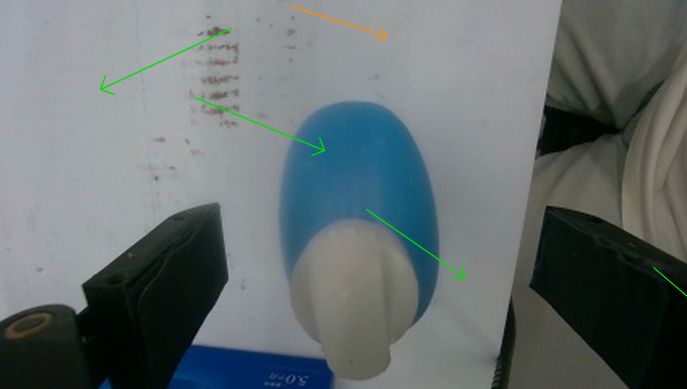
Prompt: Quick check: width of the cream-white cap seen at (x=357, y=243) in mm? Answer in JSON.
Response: {"estimate_mm": 31}

